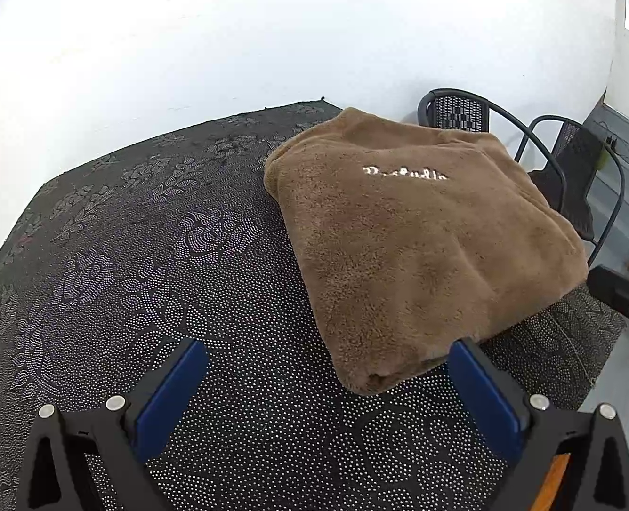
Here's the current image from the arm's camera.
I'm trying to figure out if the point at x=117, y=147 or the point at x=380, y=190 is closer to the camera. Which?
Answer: point at x=380, y=190
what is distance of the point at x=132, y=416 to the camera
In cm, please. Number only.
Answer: 6
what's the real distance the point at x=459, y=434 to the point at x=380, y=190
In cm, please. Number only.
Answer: 18
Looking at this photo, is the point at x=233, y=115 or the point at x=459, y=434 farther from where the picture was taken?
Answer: point at x=233, y=115
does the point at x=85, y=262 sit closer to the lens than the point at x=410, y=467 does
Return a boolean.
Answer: false
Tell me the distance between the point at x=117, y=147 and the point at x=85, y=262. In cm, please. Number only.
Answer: 46
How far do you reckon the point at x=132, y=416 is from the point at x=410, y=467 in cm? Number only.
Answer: 16
